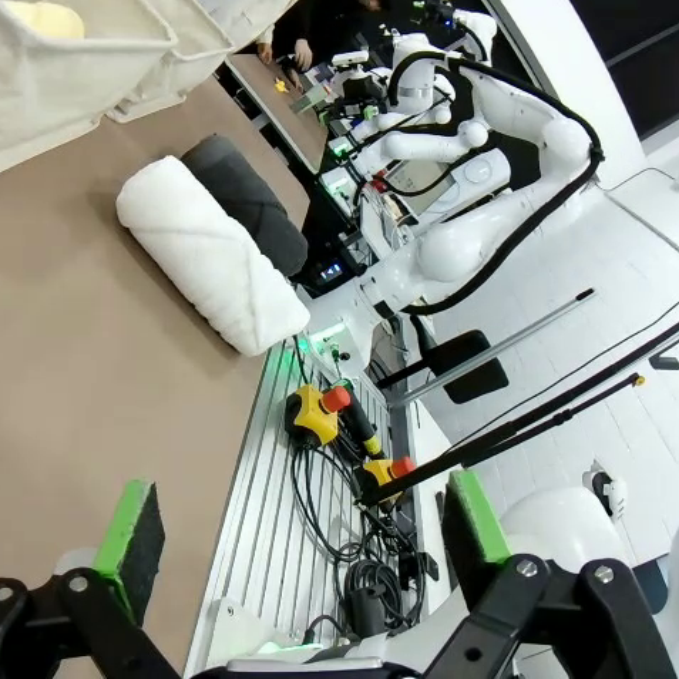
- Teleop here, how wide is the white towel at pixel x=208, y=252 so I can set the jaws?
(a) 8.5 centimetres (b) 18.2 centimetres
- (a) 8.5 centimetres
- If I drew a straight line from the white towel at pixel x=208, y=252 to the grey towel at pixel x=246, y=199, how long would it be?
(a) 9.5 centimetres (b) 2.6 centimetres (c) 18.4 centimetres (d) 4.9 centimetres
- (c) 18.4 centimetres
